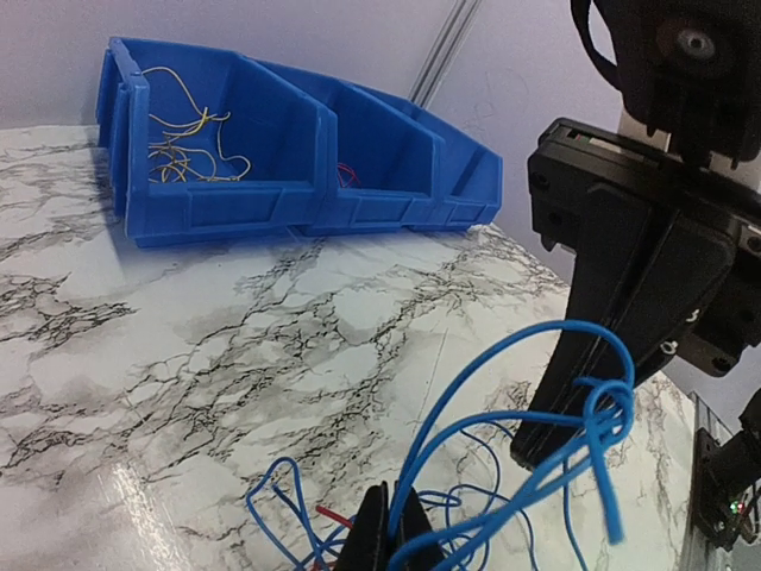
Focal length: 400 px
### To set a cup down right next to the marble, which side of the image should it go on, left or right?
left

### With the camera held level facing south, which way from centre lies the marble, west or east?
east

